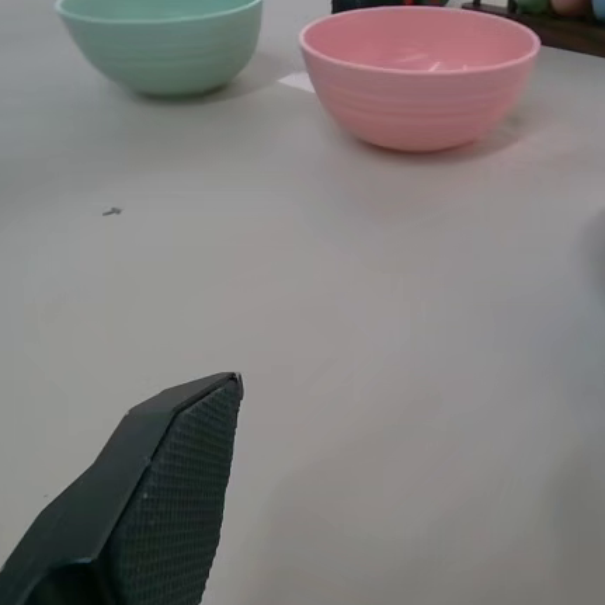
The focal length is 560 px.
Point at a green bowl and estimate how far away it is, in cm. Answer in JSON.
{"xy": [160, 65], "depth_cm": 34.0}
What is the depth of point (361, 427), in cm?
16.7
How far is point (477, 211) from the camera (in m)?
0.272
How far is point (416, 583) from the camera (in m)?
0.120
